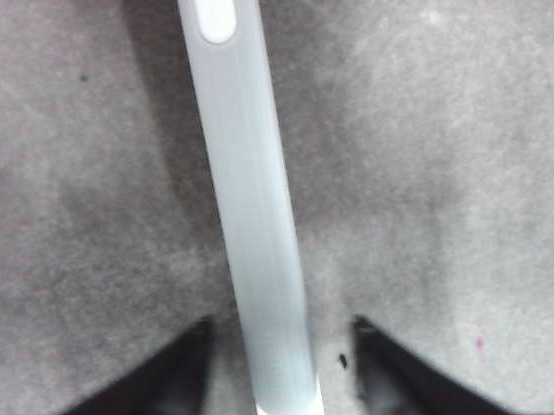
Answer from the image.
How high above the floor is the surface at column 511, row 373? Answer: The surface at column 511, row 373 is 0 cm above the floor.
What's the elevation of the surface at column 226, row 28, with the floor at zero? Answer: Measured up from the floor, the surface at column 226, row 28 is at 2 cm.
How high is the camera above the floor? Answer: The camera is 13 cm above the floor.
